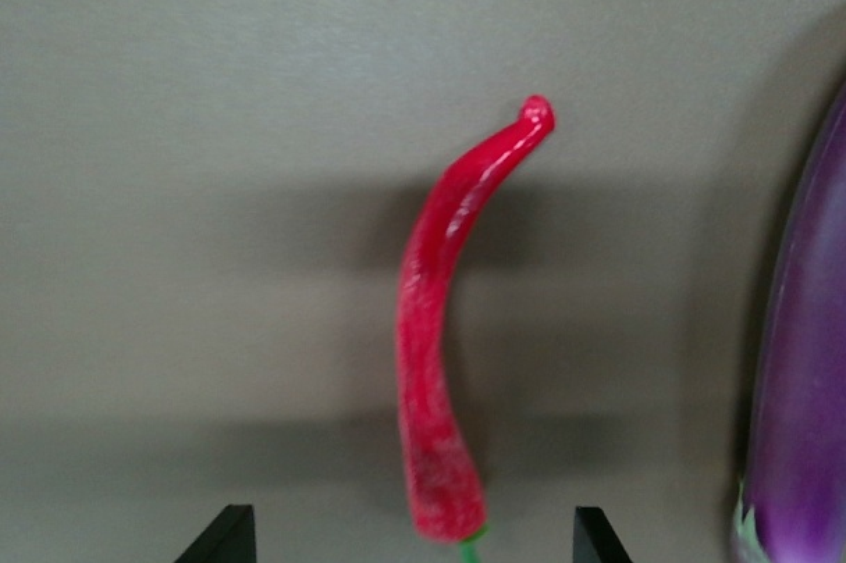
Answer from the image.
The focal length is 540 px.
- What's the approach distance from the fingertips to the red chili pepper? Answer in mm. Roughly is fine.
- 38 mm.
- What's the approach distance from the fingertips to the long glossy purple eggplant located at column 824, row 367? Answer in mm. Roughly is fine.
- 19 mm.
- The long glossy purple eggplant located at column 824, row 367: lateral and vertical shift needed to align the TCP? Answer in mm. Roughly is fine.
- Right 136 mm, up 43 mm.
- Tell me the sideways distance I'd have to cover to line up with the red chili pepper. Answer in mm. Roughly is fine.
- Right 9 mm.
